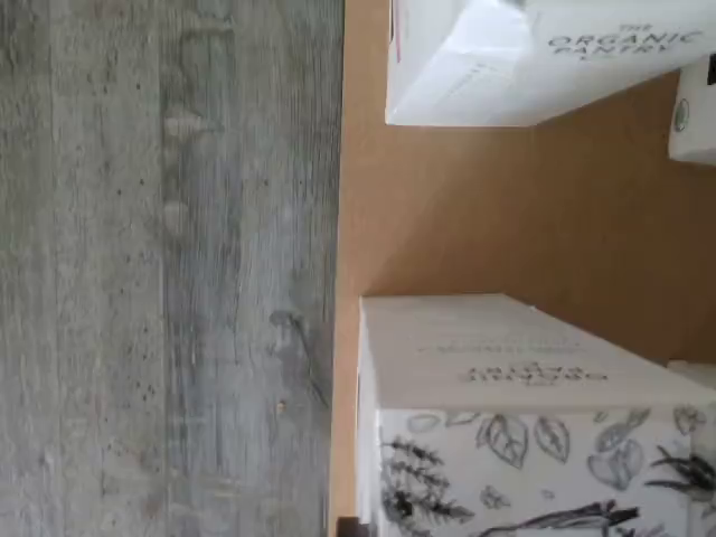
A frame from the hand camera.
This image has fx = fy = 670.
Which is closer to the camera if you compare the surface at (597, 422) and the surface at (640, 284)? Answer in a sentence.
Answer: Pretty sure it's the surface at (597, 422).
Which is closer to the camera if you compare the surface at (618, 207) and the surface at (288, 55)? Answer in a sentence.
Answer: Pretty sure it's the surface at (618, 207).
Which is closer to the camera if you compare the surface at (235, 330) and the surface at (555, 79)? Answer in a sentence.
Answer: Pretty sure it's the surface at (555, 79).
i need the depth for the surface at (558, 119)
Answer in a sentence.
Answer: The depth is 0.296 meters.
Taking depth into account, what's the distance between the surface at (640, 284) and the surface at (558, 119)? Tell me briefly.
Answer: 0.083 meters
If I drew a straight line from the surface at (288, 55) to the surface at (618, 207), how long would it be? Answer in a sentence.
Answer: That's roughly 0.185 meters.
